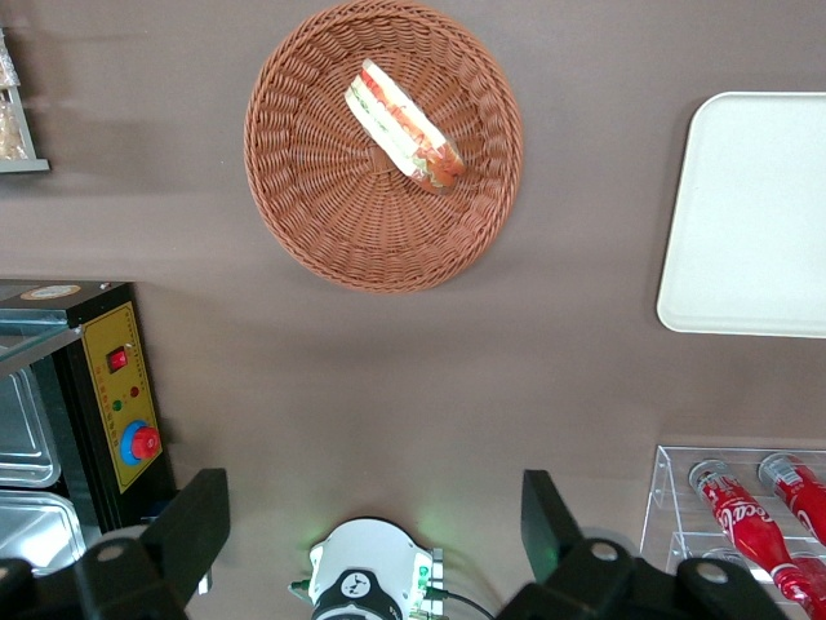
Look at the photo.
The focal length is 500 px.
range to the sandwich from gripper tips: 0.377 meters
